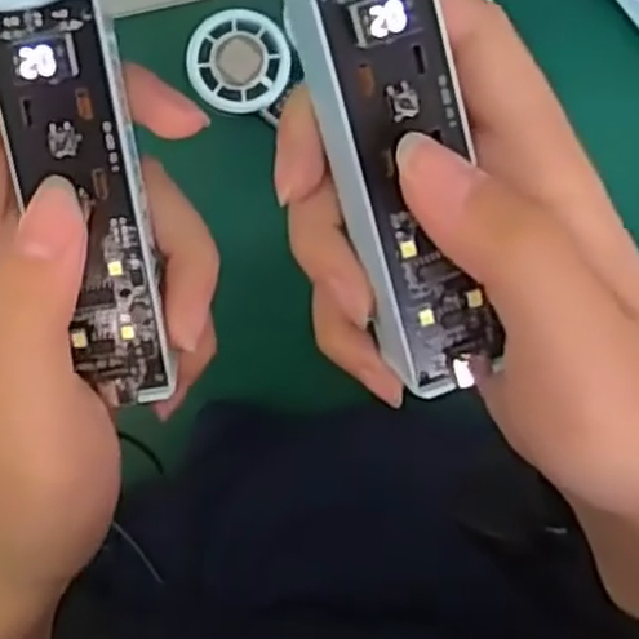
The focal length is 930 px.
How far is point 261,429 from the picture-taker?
1.655ft

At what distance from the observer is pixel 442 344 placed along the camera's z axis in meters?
0.213

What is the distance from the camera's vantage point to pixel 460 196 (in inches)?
7.13

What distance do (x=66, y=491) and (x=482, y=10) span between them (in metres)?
0.140

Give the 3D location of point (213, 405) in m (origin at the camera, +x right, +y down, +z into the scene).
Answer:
(-0.062, 0.047, 0.546)

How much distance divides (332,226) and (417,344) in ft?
0.109

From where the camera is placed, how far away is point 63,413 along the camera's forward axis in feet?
0.650

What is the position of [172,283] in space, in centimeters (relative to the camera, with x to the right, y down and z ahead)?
(-3.6, -0.9, 22.6)

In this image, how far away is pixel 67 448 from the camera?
0.202 meters

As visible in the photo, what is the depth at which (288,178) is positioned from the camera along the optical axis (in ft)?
0.697

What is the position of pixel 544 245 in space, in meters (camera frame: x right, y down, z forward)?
(0.041, -0.015, 0.180)

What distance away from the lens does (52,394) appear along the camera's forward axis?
7.65 inches

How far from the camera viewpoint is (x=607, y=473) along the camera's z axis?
0.208 meters

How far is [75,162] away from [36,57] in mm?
25

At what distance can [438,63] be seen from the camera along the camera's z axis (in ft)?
0.627
